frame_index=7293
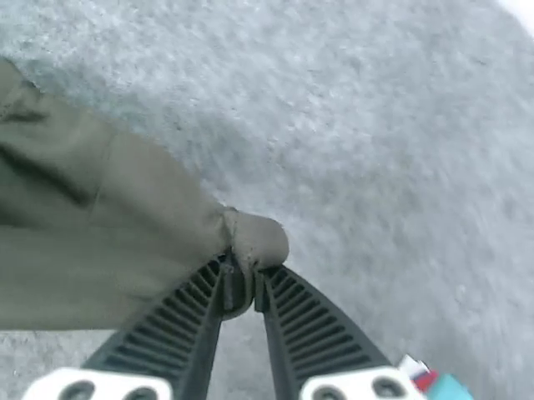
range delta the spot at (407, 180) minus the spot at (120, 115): 45 mm
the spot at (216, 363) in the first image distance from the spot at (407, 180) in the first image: 169 mm
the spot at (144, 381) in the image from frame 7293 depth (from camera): 73 mm
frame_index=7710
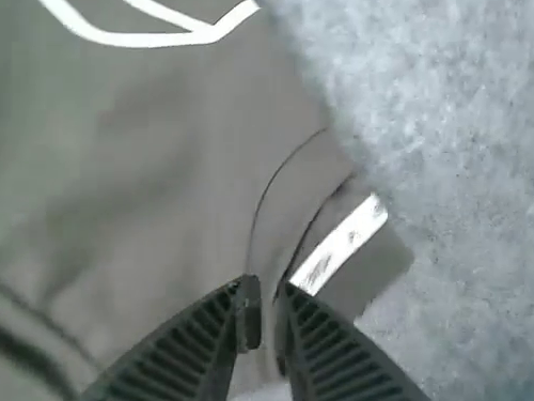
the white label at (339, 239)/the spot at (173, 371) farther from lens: the white label at (339, 239)
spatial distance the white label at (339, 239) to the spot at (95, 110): 105 mm
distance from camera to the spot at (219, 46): 186 mm
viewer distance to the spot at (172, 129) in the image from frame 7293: 214 mm
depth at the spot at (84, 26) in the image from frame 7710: 182 mm
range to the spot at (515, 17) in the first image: 266 mm
